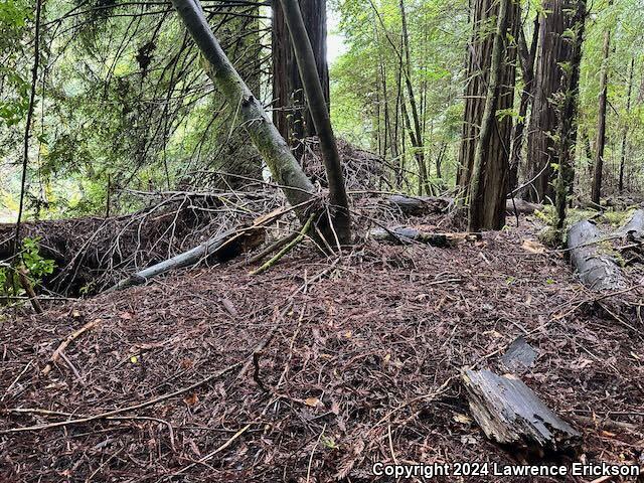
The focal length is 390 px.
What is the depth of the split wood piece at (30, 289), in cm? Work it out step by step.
Edges: (19, 267), (40, 313)
Physical span ≈ 38.2 cm
Apparent span = √((40 − 19)² + (313 − 267)²) = 51 px
Distance = focal length × physical span ÷ apparent span = 390 × 38.2 ÷ 51 = 292.1 cm
